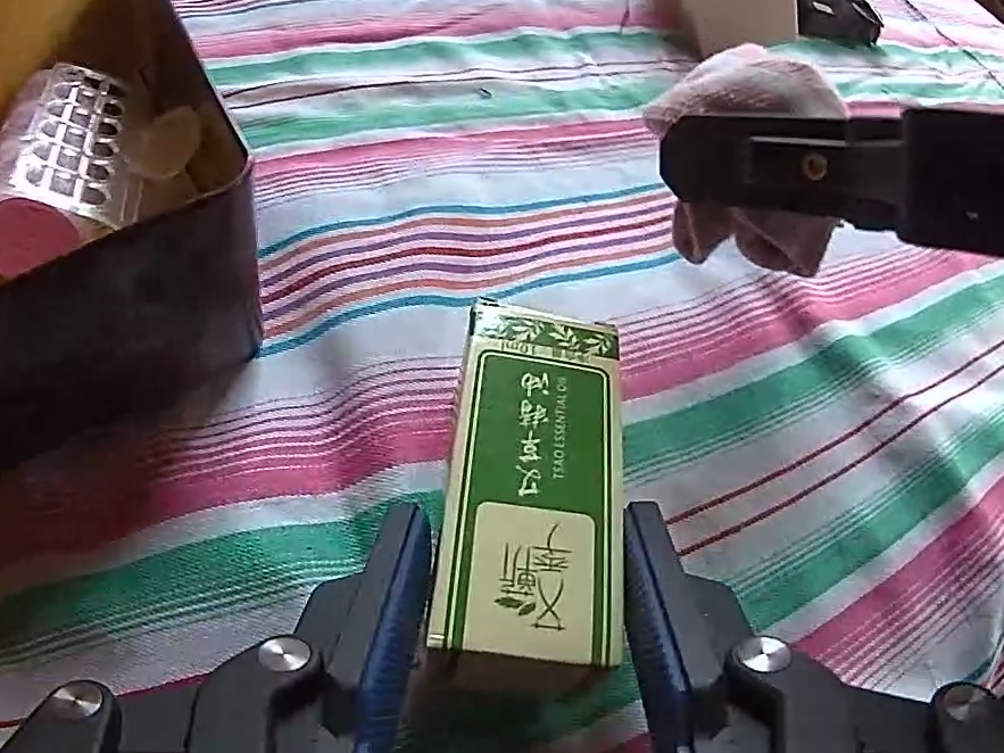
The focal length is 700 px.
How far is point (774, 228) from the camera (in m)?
0.141
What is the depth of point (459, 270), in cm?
18.2
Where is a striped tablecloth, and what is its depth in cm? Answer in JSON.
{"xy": [423, 89], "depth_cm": 23.4}
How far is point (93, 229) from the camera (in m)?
0.130
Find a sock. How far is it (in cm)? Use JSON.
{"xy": [751, 89], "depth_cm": 13.6}
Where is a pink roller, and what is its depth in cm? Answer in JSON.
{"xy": [65, 168], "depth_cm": 13.0}
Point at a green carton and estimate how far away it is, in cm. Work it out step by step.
Location: (531, 453)
Opposite edges: (450, 476), (623, 499)
Size in pixels = sqrt((623 - 450)**2 + (499 - 476)**2) = 175 px
Physical size ~ 2.9 cm
Depth = focal length * physical size / size in pixels = 700 * 2.9 / 175 = 11.6 cm
